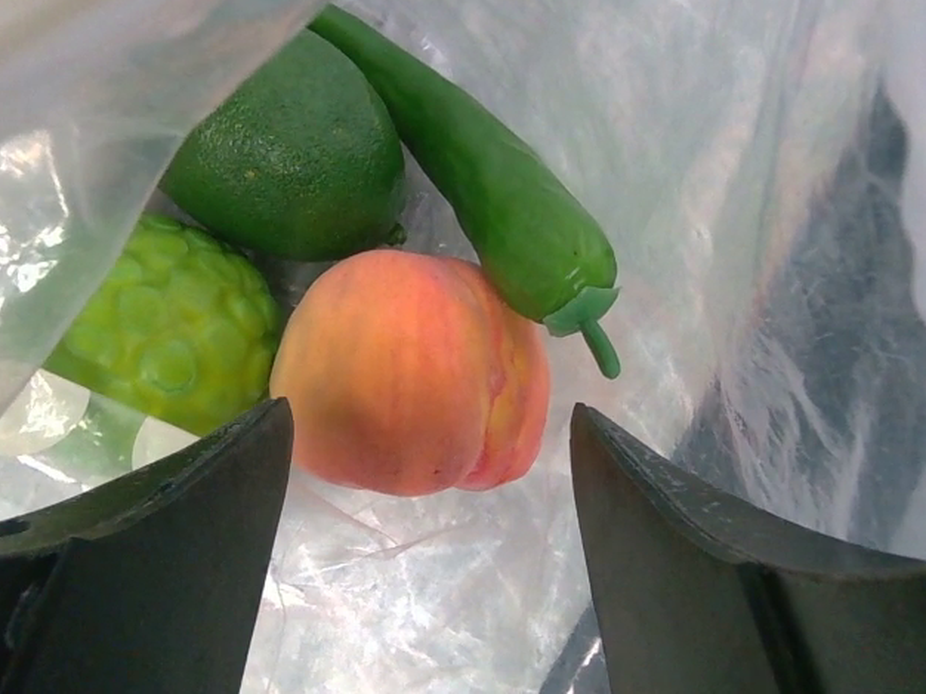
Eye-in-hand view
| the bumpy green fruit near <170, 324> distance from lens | 17.1 centimetres. |
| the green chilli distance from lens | 16.7 centimetres. |
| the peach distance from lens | 15.4 centimetres. |
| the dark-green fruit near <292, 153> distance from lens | 17.9 centimetres. |
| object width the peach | 7.5 centimetres. |
